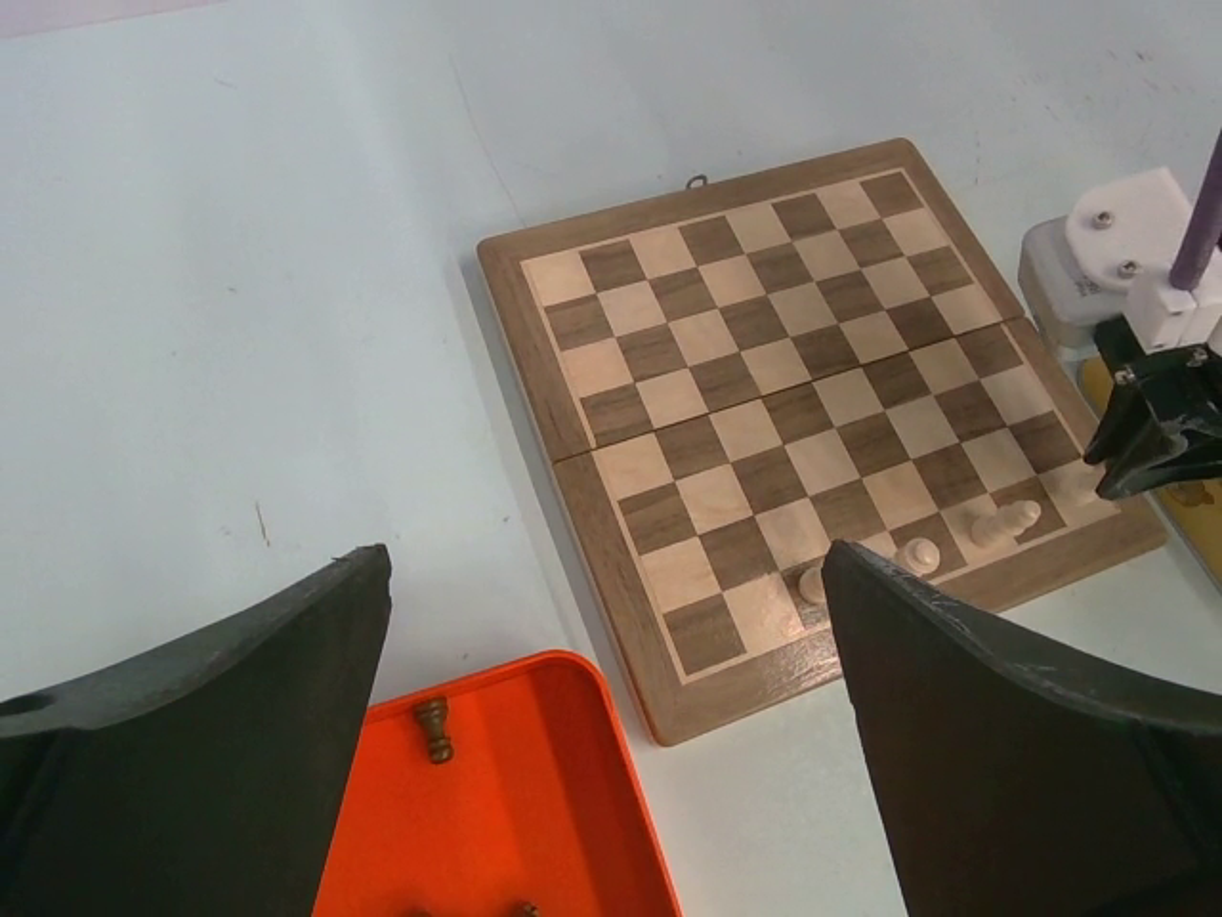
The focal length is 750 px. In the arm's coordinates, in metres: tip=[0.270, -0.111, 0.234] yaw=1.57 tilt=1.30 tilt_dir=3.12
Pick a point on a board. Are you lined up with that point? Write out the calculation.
Board: at (783, 362)
Spot straight below the gripper: (587, 676)
Error right in the picture ≈ 0.106 m
Error up in the picture ≈ 0.168 m
Picture right, in the arm's axes = (cos(yaw), sin(yaw)) = (cos(1.57), sin(1.57)) = (0.001, 1.000)
Picture up, in the arm's axes = (-sin(yaw), cos(yaw)) = (-1.000, 0.001)
Move = error right * picture right + error up * picture up = 0.106 * (0.001, 1.000) + 0.168 * (-1.000, 0.001) = (-0.168, 0.106) m
Target = tip + move = (0.270, -0.111) + (-0.168, 0.106) = (0.102, -0.005) m
Length of the move = sqrt((-0.168)^2 + 0.106^2) = 0.199 m
Lined up (within 0.02 m)? 0.199 >= 0.02, so no
